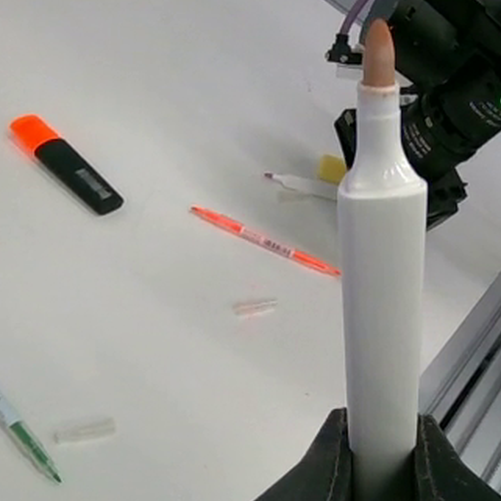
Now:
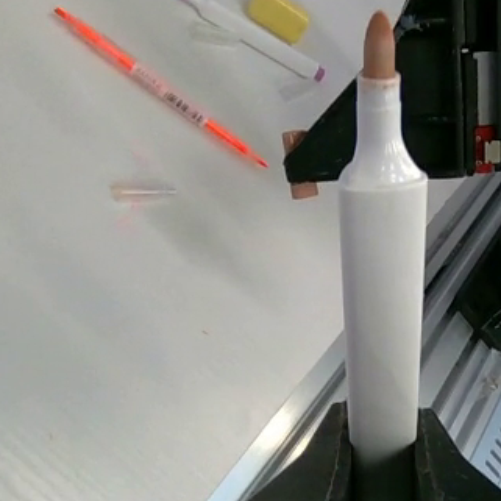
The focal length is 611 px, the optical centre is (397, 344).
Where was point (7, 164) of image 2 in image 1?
[169, 304]
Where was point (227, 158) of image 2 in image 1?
[311, 274]
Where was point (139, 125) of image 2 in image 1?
[249, 265]
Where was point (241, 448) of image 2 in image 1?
hidden
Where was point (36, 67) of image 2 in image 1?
[182, 244]
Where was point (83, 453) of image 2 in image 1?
[228, 479]
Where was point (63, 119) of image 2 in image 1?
[200, 271]
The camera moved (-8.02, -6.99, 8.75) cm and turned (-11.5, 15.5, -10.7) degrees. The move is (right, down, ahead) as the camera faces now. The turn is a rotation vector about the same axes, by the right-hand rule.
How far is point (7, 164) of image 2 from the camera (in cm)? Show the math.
Match in image 1: (169, 304)
Lens distortion: too large to triangulate
Depth ≈ 28.9 cm
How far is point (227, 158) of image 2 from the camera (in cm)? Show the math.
Match in image 1: (311, 274)
Lens distortion: small
Corrected for the turn = (311, 274) rotated by (11.5, -15.5, 10.7) degrees = (152, 100)
Shift in x = 152 − 227 = -75 px
Pixels from centre = 152 − 397 = -245 px
Depth = (focal length × move right − pixels from centre × move ahead) ÷ shift = (611 × (-8.02) − (-245) × 8.75) ÷ (-75) = (-4900.22 − (-2143.75)) ÷ (-75) = -2756.47 ÷ (-75) = 36.8 cm
